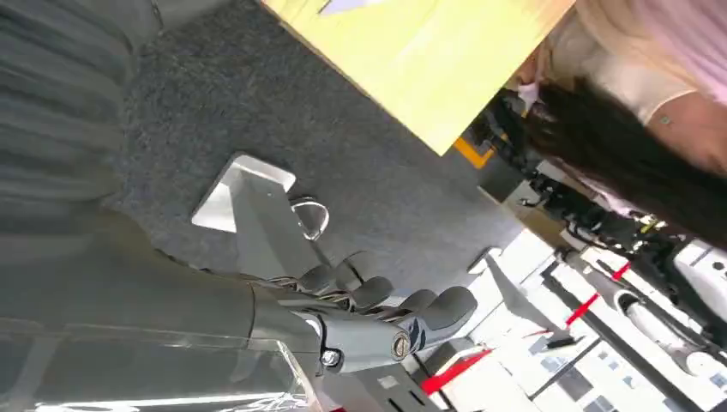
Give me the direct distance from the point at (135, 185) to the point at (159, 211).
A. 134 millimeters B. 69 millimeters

A. 134 millimeters

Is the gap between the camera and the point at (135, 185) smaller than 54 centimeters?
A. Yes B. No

B. No

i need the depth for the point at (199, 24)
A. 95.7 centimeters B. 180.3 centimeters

A. 95.7 centimeters

